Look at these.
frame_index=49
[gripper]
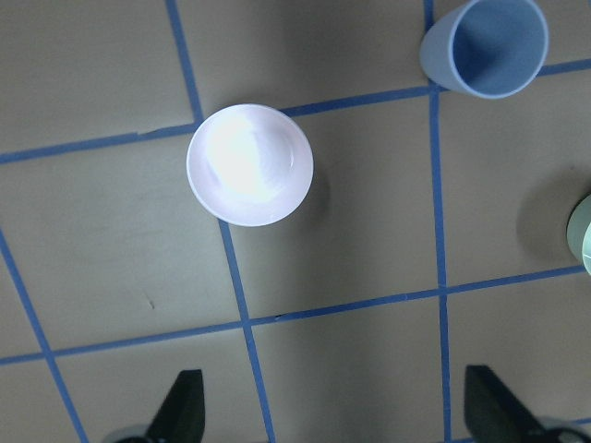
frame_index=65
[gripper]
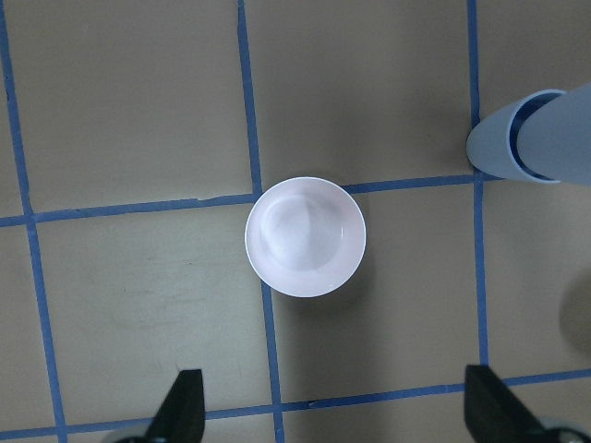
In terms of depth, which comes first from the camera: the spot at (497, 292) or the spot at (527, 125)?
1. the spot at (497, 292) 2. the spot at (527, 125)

2

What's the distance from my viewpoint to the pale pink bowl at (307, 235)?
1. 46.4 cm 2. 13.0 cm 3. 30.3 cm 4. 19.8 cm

1

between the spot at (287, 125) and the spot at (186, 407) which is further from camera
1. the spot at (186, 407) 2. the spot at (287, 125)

2

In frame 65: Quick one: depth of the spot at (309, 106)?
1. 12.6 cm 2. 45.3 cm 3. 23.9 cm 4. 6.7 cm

2

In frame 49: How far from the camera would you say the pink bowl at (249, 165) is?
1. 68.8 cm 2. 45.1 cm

2

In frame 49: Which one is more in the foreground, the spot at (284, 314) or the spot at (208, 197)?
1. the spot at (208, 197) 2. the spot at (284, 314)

1

